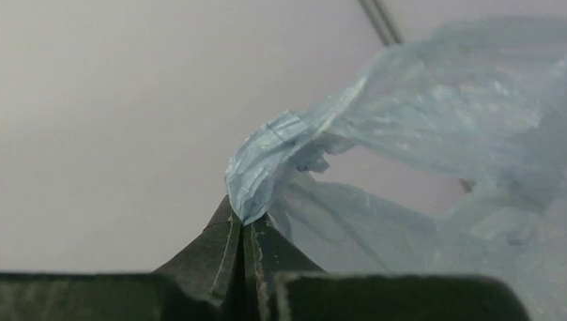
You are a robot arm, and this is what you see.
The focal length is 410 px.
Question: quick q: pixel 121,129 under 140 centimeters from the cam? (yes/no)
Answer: Yes.

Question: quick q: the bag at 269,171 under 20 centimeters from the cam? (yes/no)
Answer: Yes.

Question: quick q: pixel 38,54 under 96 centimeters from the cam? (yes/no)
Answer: Yes.

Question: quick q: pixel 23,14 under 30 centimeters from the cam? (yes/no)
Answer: No.

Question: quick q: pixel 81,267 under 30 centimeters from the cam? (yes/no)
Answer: No.

